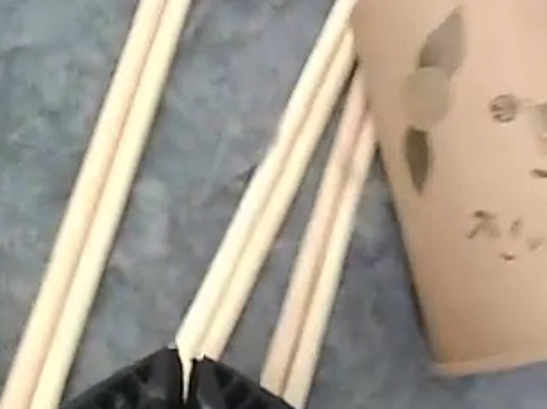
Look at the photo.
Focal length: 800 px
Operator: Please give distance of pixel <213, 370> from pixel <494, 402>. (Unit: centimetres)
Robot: 11.6 centimeters
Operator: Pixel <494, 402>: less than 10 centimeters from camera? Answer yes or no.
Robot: no
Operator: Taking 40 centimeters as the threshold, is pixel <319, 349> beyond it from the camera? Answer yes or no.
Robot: no
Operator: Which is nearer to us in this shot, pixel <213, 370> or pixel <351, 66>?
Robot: pixel <213, 370>
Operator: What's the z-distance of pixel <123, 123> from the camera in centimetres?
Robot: 18.4 centimeters
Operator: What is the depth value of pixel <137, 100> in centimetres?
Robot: 18.6 centimeters
